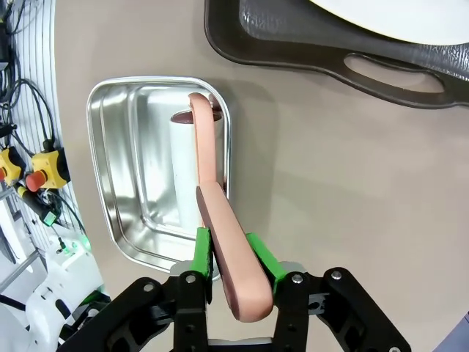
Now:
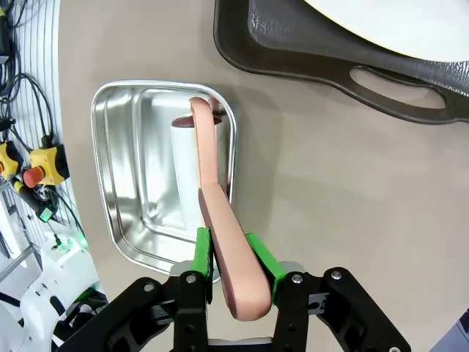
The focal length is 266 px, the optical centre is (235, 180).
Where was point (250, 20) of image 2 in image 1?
[242, 13]
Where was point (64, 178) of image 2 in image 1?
[67, 181]
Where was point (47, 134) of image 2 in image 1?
[49, 138]
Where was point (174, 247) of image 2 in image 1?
[176, 245]
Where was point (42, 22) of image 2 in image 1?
[39, 27]
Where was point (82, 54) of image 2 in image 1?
[78, 56]
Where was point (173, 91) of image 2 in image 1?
[168, 87]
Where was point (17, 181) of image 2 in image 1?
[20, 186]
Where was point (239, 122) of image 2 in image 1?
[235, 116]
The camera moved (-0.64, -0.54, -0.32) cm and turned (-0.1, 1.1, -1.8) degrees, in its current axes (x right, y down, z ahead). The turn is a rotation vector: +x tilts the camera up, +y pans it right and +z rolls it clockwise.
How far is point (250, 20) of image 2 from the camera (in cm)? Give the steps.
In image 1: (242, 13)
Lens distortion: too large to triangulate
Depth by eye ≈ 18.5 cm
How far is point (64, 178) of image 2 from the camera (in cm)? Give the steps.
In image 1: (67, 181)
Lens distortion: too large to triangulate
Depth by eye ≈ 50.7 cm
